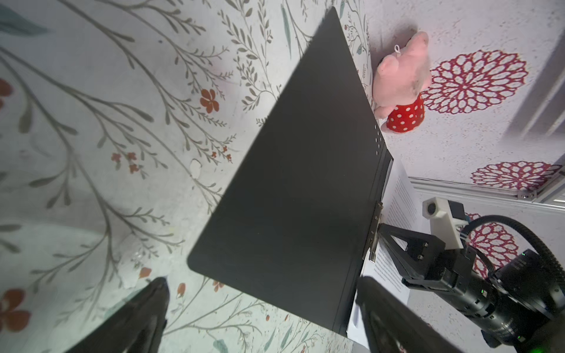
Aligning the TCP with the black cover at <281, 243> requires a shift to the right.
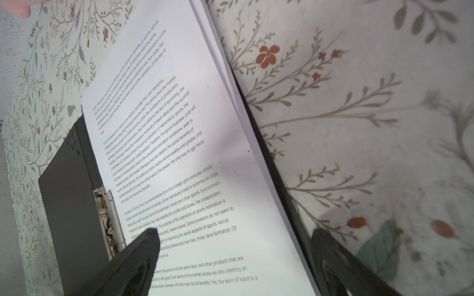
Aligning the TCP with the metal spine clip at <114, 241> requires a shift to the left.
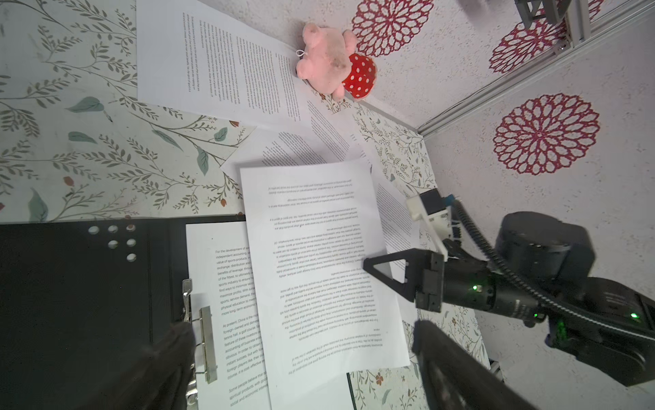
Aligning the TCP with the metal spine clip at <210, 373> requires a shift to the left.
